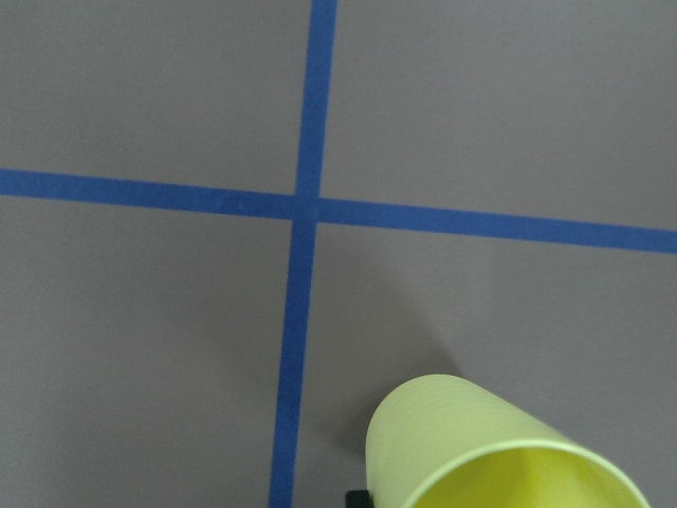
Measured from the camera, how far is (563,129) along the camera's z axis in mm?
205

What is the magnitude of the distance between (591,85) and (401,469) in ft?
0.56

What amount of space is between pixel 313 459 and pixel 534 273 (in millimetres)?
123

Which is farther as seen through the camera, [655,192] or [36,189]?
[655,192]

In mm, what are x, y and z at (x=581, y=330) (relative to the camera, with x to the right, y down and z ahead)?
(105, 32, 214)

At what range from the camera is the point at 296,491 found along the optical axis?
0.21 metres

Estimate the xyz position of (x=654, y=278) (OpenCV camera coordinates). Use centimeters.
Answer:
(13.8, 1.0, 21.5)

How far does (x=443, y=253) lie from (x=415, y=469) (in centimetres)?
9.3

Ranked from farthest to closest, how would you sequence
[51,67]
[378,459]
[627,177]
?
[627,177] > [51,67] > [378,459]

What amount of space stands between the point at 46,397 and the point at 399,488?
14.7 centimetres

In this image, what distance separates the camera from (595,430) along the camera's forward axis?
0.22 meters

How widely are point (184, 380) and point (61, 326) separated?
53 millimetres

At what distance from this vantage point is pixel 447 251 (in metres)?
0.21

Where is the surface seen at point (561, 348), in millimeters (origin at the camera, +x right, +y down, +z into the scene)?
(97, 40, 214)

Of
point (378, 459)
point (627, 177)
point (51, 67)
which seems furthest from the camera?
point (627, 177)

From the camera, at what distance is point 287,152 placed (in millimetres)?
197

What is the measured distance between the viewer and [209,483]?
20.6cm

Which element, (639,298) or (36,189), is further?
(639,298)

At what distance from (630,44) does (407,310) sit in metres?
0.14

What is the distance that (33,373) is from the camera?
0.643ft

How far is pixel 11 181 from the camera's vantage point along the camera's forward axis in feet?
0.62

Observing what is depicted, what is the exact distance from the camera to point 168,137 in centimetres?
19.2
